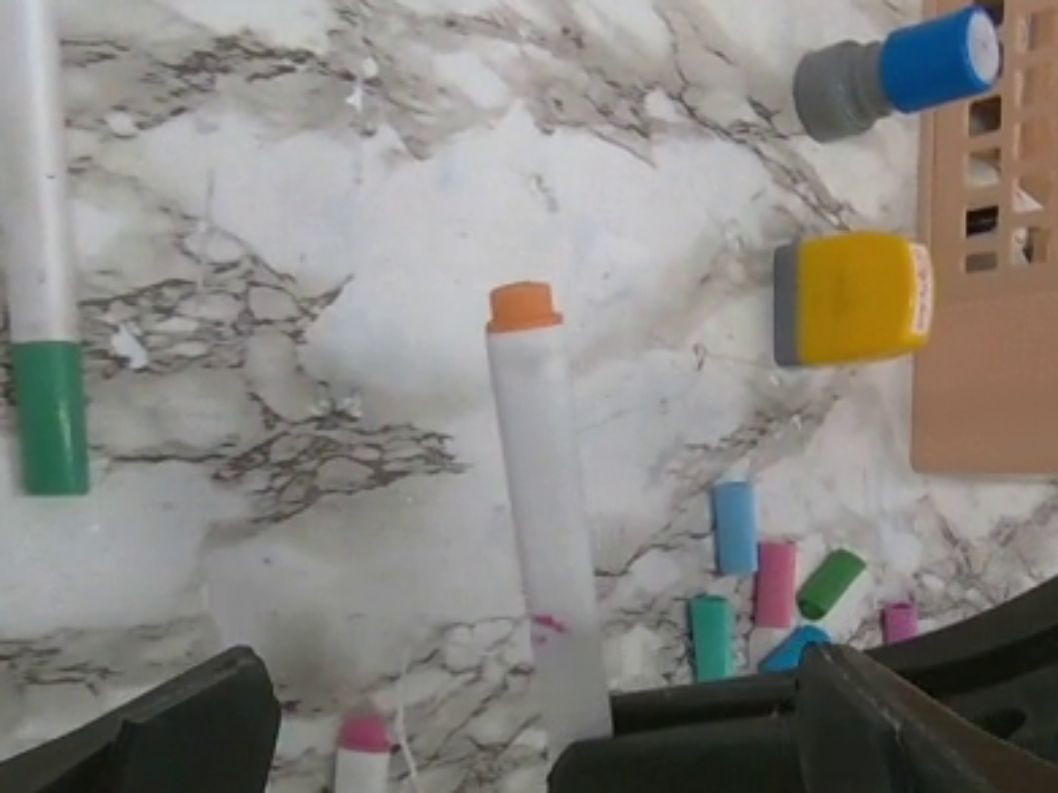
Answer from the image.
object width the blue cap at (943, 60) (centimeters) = 2.6
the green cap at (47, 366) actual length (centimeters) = 3.0
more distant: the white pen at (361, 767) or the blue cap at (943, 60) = blue cap
